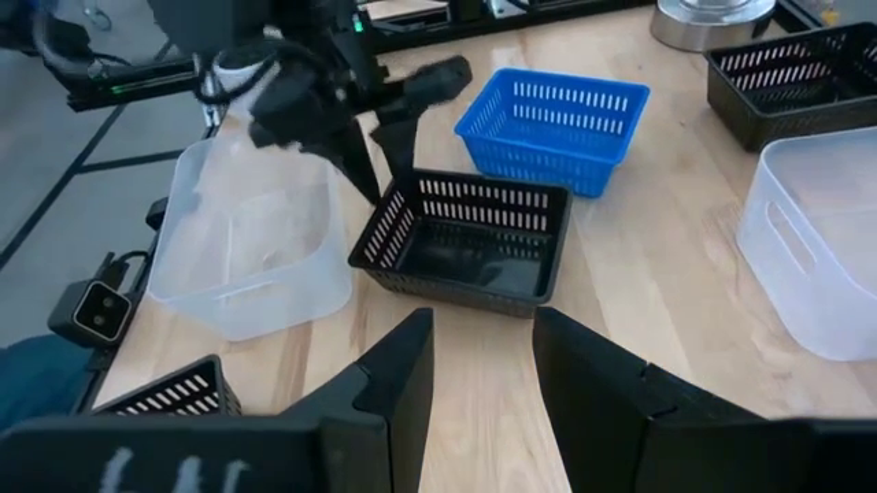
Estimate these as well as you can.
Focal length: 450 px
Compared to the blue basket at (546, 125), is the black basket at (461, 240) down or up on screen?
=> down
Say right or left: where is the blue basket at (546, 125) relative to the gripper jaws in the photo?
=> right
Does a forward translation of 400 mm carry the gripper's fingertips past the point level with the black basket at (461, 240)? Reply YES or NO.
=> YES.
